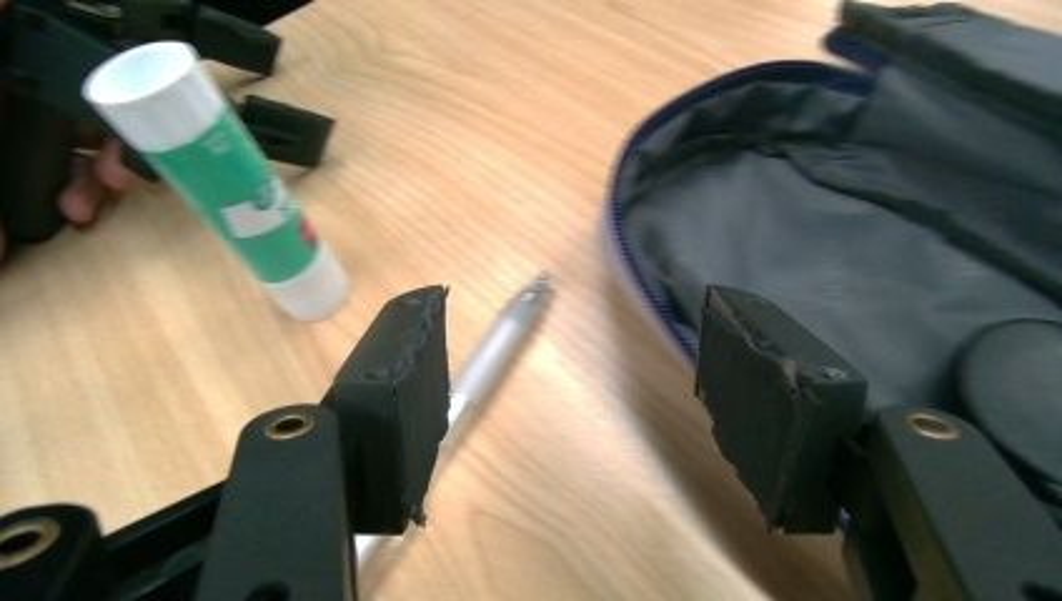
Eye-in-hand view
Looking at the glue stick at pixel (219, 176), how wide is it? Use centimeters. 2.5 cm
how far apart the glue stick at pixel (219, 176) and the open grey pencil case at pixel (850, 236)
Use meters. 0.192 m
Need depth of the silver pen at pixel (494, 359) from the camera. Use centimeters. 17.3 cm
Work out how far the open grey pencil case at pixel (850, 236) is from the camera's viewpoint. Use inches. 7.0 in
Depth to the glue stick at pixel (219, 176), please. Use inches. 5.7 in
